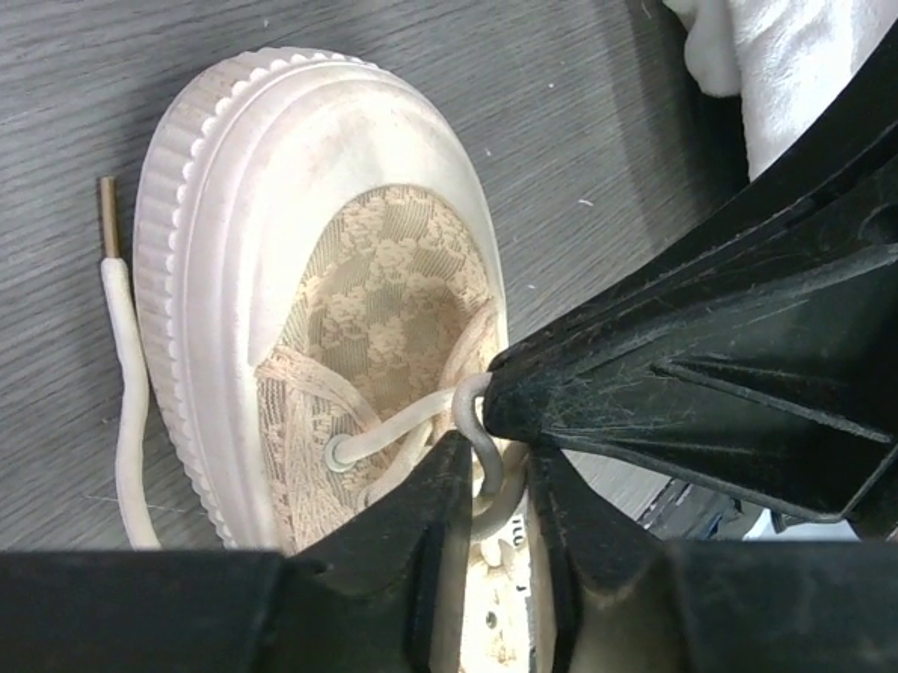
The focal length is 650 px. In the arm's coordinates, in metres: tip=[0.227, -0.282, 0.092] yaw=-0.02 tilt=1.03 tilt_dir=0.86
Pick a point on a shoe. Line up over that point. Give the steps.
Shoe: pixel (317, 331)
Going straight down, the gripper lands at: (496, 444)
Gap right in the picture ≈ -0.020 m
Gap up in the picture ≈ 0.025 m
Picture right, in the arm's axes = (cos(yaw), sin(yaw)) = (cos(-0.02), sin(-0.02)) = (1.000, -0.020)
Picture up, in the arm's axes = (-sin(yaw), cos(yaw)) = (0.020, 1.000)
Move = gap right × picture right + gap up × picture up = -0.020 × (1.000, -0.020) + 0.025 × (0.020, 1.000) = (-0.019, 0.025) m
Target = tip + move = (0.227, -0.282) + (-0.019, 0.025) = (0.208, -0.257) m
Distance to move = √((-0.019)² + 0.025²) = 0.031 m
Already lined up (within 0.02 m)? 0.031 ≥ 0.02, so no
